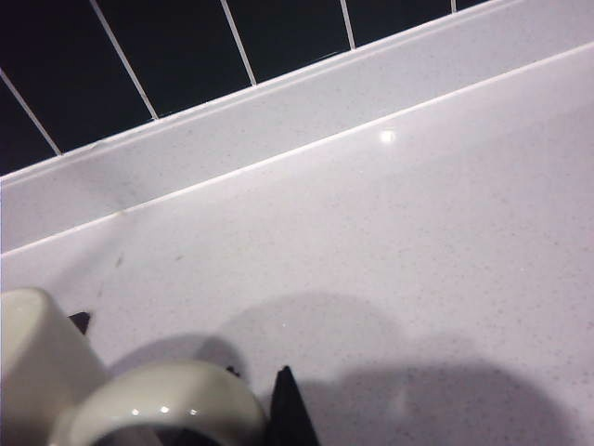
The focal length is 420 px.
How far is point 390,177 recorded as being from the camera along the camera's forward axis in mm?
271

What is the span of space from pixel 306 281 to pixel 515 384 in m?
0.104

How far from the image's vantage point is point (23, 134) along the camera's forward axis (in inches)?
12.06

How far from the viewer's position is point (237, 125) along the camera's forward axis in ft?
1.028

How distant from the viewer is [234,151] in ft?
1.064

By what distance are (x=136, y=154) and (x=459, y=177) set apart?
8.85 inches

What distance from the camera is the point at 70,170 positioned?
31.0cm

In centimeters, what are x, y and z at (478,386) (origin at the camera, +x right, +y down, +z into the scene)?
(6.3, 5.9, 15.2)

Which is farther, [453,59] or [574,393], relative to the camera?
[453,59]

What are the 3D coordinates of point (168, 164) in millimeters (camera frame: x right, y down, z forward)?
(-102, -43, 321)

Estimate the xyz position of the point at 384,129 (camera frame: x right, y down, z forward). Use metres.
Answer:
(0.063, -0.070, 0.321)

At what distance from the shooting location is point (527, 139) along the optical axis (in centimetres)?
26.0

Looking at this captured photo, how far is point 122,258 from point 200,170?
8.8 centimetres

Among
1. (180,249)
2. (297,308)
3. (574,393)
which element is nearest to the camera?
(574,393)

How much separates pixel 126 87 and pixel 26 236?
0.144 metres

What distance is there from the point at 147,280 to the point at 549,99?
28.9 centimetres

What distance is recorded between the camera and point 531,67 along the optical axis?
32.8cm

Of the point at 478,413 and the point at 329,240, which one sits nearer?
the point at 478,413

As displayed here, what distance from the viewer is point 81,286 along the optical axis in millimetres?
273

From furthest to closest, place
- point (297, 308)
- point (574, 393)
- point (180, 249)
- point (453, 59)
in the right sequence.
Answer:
point (453, 59) > point (180, 249) > point (297, 308) > point (574, 393)

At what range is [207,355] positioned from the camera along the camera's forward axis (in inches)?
7.86

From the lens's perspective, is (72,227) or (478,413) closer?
(478,413)

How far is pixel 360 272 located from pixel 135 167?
19.8 cm
